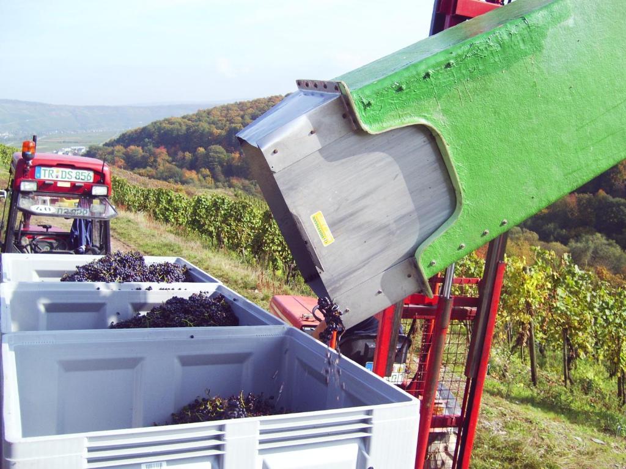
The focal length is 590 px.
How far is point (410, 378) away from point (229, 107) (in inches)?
1907

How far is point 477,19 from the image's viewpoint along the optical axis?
279 cm

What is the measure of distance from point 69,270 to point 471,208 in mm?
3327

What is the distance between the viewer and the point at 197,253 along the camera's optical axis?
1244 cm

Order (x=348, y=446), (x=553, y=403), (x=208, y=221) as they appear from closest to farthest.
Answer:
1. (x=348, y=446)
2. (x=553, y=403)
3. (x=208, y=221)

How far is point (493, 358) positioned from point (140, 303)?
228 inches

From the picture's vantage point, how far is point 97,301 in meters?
3.63

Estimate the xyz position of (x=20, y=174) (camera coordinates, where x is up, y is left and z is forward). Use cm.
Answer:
(57, 281, 564)

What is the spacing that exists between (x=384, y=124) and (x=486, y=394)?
17.5 ft

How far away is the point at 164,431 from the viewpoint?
168cm

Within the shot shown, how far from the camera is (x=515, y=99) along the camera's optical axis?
242 cm

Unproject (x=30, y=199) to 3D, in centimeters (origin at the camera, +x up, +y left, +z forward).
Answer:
(33, 273, 567)

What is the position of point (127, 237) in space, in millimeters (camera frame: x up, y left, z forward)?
(-82, 4514, 14312)

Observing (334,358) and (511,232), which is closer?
(334,358)

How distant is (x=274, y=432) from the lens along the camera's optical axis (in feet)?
6.23

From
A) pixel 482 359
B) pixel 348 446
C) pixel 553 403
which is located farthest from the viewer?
pixel 553 403

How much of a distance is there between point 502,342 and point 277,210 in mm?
7094

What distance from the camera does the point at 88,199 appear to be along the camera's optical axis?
591cm

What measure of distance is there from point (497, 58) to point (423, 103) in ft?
1.18

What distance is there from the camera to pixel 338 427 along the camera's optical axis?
1.97 m

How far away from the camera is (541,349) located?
978 centimetres

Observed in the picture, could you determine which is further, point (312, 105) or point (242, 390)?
point (242, 390)

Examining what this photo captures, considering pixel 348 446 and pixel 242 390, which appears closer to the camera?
pixel 348 446
